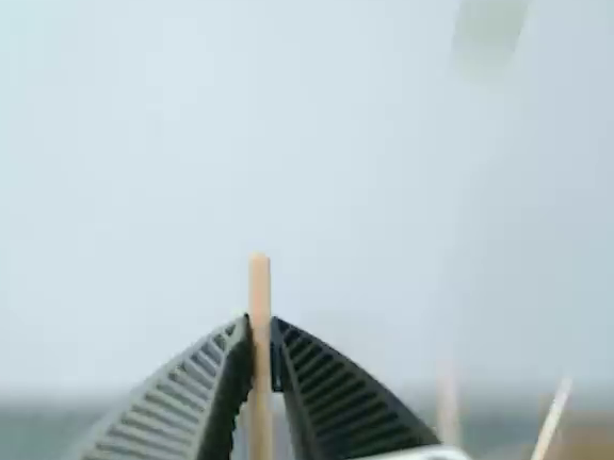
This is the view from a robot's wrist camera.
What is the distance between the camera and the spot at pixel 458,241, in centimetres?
49.0
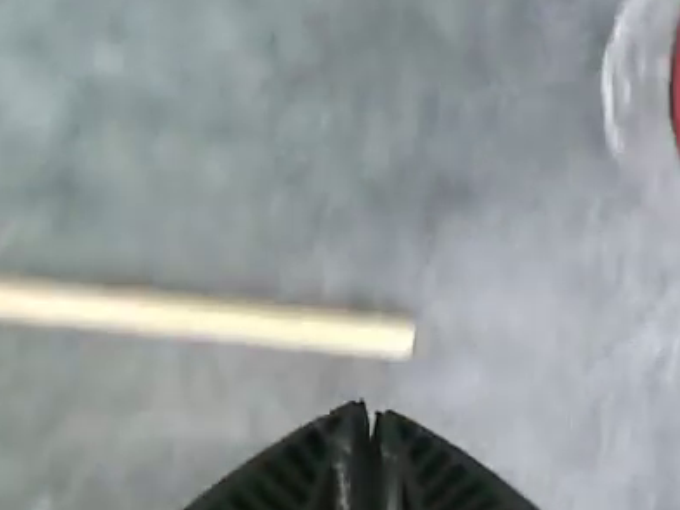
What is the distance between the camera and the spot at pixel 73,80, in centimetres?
15.3
